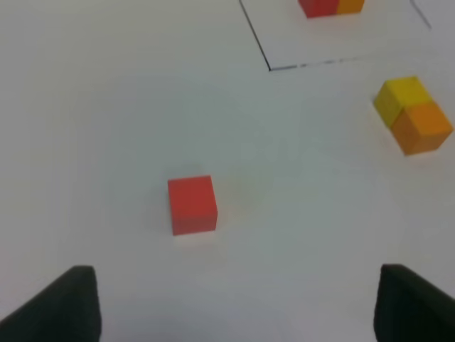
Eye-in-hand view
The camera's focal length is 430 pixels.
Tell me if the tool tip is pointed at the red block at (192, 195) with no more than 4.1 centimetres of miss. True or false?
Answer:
false
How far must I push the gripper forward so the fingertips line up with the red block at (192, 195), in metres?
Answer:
0.24 metres
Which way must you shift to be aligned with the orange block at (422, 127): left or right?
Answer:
right
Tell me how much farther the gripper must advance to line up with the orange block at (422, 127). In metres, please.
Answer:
0.32 metres
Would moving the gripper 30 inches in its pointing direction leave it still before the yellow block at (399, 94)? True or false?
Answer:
false
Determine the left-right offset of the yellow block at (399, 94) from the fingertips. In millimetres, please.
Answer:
178 millimetres to the right
